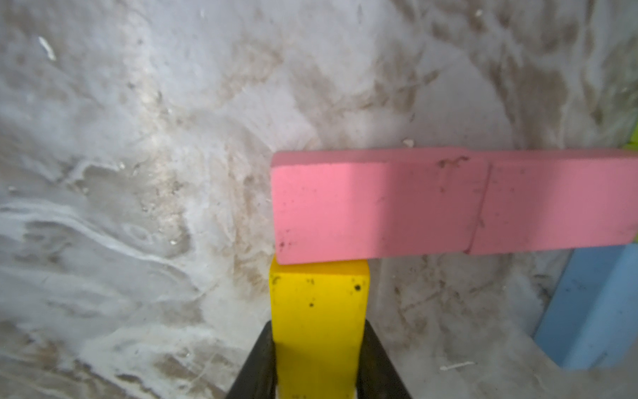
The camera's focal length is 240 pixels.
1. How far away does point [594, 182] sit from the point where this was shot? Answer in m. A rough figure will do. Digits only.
0.07
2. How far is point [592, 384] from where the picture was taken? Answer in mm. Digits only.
138
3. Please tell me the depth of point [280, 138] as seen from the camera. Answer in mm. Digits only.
72
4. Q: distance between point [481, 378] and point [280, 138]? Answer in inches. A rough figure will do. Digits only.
6
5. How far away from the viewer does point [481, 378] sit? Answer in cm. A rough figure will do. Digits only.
13
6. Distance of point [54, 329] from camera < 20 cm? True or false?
true
